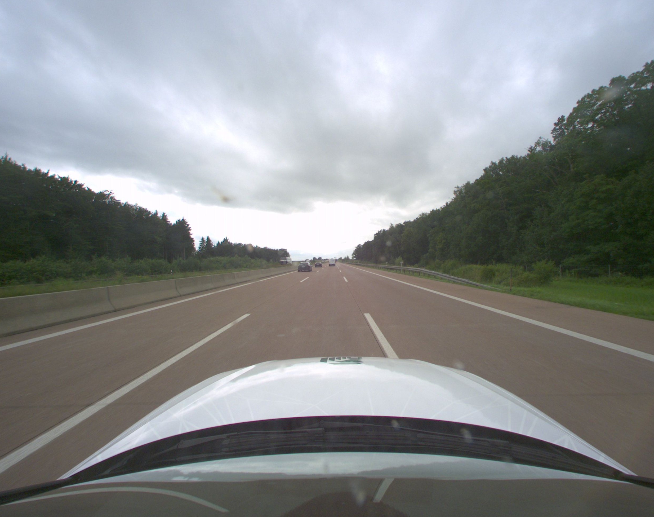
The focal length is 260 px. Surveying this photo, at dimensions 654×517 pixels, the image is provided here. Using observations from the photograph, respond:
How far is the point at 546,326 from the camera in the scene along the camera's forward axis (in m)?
5.52

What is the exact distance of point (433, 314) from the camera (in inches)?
281

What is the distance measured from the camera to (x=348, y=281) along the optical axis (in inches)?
770

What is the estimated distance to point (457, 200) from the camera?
66.6 metres

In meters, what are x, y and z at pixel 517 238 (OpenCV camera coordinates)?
(33.10, -3.33, 43.00)

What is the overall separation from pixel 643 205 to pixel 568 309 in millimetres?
27357

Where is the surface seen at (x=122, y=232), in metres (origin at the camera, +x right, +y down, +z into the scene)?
(-62.43, -8.04, 81.76)

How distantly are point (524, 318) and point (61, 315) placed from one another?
12.0 m

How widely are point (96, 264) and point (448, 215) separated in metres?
77.7

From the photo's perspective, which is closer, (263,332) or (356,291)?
(263,332)

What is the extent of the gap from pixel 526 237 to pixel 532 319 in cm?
4104

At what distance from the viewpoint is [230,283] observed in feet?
59.2

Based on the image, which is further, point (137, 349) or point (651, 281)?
point (651, 281)

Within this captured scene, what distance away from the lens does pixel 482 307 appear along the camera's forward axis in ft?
26.0

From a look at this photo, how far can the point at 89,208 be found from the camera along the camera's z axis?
6715 centimetres

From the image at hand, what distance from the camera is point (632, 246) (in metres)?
23.7

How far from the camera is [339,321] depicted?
6508 millimetres

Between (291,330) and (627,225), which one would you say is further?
(627,225)

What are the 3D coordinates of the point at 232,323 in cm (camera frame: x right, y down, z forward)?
(-232, 159, 646)

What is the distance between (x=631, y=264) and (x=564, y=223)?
6892 millimetres

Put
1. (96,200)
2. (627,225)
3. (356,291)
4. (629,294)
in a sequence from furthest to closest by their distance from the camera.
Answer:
(96,200), (627,225), (629,294), (356,291)

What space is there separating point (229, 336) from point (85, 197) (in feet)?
277

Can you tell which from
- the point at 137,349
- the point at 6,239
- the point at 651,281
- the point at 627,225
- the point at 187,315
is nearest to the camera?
the point at 137,349
